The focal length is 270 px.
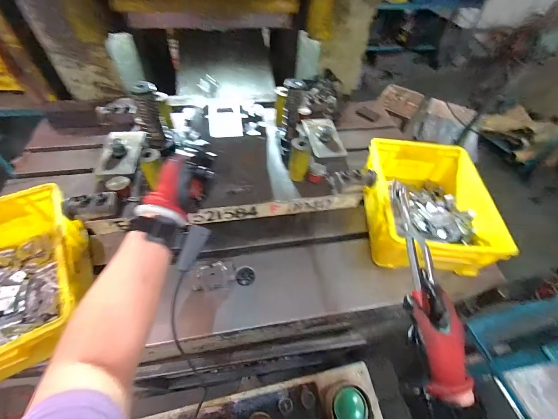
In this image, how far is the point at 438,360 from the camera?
37.0cm

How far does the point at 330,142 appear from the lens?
2.189ft

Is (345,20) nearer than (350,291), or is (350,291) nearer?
(350,291)

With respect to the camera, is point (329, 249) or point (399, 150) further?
point (399, 150)

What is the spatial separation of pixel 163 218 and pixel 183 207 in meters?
0.039

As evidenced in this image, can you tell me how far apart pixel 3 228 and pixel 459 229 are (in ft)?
3.447

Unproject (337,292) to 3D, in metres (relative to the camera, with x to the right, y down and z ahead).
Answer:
(0.139, 0.197, 0.634)

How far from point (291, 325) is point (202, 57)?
1400 mm

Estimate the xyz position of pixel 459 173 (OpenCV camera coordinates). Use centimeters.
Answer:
(50.9, -10.2, 75.2)

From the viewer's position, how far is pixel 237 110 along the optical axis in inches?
24.95

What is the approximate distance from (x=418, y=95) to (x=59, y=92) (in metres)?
2.086

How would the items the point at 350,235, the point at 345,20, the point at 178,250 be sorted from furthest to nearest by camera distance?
the point at 345,20 > the point at 350,235 > the point at 178,250

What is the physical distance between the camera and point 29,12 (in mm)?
743

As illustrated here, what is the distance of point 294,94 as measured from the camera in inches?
22.56

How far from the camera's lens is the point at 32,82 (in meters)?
1.105

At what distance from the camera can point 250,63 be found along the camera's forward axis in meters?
1.478

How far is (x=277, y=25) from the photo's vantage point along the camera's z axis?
0.416m

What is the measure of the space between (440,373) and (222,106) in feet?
2.142

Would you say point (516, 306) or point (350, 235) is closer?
point (350, 235)

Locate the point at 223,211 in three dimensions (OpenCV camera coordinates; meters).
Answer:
(-0.122, 0.004, 0.580)

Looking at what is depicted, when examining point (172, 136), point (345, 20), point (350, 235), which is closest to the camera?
point (172, 136)

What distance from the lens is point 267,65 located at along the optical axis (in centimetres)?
147.9

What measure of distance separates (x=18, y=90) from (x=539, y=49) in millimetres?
2274
